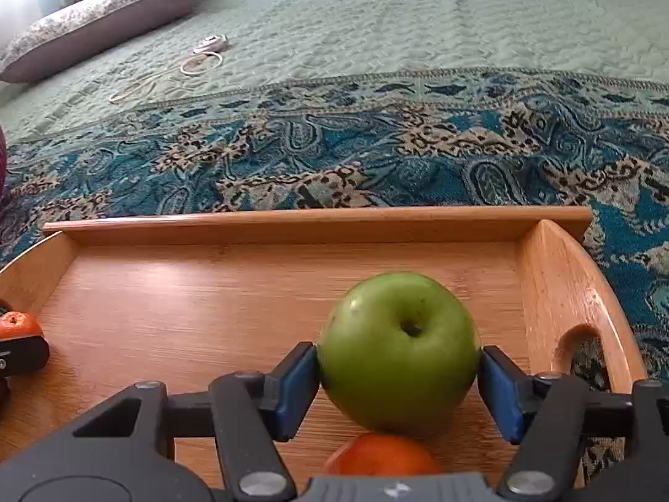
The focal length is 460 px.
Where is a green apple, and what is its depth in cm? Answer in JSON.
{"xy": [399, 345], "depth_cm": 12.3}
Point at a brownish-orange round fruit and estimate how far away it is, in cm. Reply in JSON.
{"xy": [371, 453], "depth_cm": 12.4}
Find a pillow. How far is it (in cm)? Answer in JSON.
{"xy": [139, 7], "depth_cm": 96.1}
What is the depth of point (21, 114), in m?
0.685
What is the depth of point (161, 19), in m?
1.021
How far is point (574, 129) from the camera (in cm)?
32.4
